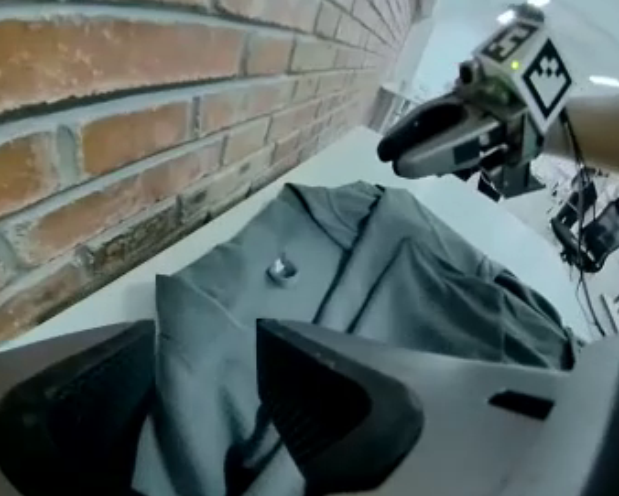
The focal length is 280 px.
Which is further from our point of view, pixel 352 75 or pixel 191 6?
pixel 352 75

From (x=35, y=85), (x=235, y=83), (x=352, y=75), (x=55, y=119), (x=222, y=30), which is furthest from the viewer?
(x=352, y=75)

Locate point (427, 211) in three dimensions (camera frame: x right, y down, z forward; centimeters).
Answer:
(17.2, -4.8, 41.4)

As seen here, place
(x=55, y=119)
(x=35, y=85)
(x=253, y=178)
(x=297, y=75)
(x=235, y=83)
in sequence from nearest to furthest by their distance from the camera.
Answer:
(x=35, y=85) < (x=55, y=119) < (x=235, y=83) < (x=297, y=75) < (x=253, y=178)

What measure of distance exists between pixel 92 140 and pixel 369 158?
0.497 metres

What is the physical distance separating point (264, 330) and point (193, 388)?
0.271 feet

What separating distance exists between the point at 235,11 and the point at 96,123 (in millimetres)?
156

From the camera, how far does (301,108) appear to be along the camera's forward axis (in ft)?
1.567

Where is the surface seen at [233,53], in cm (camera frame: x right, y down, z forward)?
(-5.9, -17.8, 20.8)

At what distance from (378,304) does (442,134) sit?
16.5cm

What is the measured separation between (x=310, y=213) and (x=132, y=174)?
194mm

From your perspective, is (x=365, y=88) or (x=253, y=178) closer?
(x=253, y=178)

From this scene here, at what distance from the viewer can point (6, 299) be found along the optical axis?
120 millimetres

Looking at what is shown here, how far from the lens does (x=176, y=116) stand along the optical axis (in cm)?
18.9

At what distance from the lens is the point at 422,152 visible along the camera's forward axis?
0.250m

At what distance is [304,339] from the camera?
0.087 meters

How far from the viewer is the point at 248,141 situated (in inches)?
13.74

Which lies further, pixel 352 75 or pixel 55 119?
pixel 352 75

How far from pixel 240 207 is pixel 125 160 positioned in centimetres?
13.8

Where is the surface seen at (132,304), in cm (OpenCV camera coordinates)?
(-11.6, 4.4, 16.4)

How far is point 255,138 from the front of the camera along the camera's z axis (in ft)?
1.187

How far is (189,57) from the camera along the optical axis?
0.161 meters

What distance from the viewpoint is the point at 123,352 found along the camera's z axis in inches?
2.60
